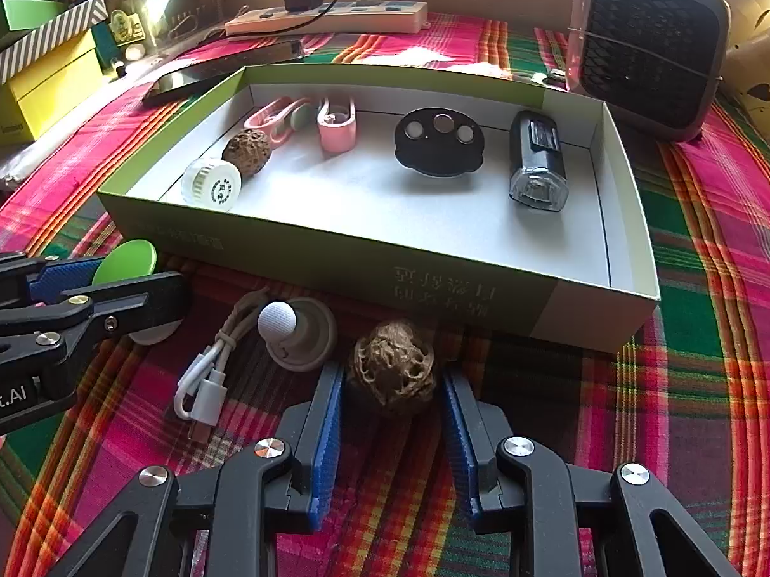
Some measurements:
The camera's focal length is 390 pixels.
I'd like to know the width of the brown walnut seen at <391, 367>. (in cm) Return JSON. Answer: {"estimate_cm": 2.5}
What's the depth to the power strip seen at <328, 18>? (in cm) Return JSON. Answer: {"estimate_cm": 37.7}
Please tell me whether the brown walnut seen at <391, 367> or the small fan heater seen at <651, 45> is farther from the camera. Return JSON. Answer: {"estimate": "small fan heater"}
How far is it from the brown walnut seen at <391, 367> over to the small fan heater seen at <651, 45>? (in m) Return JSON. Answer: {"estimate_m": 0.262}
